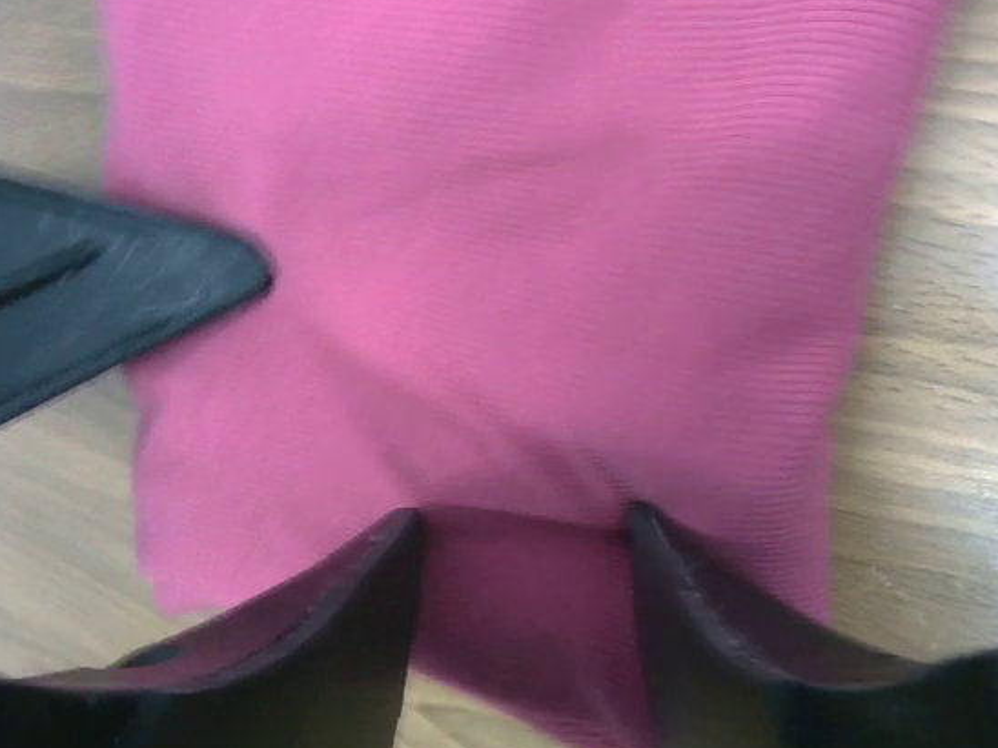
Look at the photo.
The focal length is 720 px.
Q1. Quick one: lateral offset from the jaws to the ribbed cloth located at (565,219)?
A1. 0.3 inches right.

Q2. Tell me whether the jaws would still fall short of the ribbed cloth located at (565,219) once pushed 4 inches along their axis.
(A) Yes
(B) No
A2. B

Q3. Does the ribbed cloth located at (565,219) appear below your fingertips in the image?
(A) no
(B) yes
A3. A

